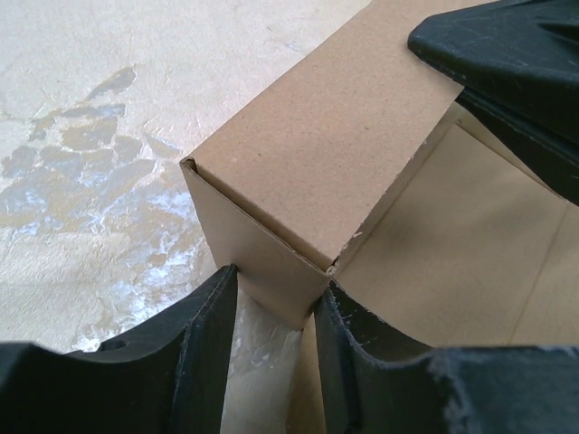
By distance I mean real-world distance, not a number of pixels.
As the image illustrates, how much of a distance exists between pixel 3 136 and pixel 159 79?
89 mm

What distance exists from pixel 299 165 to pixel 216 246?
58 millimetres

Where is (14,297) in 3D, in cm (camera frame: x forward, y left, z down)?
(15.5, 12.5, 3.4)

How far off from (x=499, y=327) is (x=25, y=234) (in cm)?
24.4

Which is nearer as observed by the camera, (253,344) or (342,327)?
(342,327)

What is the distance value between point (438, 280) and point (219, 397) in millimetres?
132

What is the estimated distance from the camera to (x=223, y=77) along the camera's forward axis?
22.4 cm

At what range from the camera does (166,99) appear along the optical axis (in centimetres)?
21.1

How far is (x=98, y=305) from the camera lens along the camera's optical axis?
0.524 ft

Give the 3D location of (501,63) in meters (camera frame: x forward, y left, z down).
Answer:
(0.099, -0.058, -0.044)

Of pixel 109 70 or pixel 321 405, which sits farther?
pixel 109 70

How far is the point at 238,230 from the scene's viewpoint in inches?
4.15

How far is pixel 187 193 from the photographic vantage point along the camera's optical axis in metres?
0.189

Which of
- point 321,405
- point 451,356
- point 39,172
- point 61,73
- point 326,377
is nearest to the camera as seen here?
point 451,356

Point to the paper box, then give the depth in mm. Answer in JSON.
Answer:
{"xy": [316, 153], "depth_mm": 96}

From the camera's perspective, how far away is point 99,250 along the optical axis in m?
0.169

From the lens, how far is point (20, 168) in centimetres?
17.9

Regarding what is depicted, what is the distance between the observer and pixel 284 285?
0.120 meters
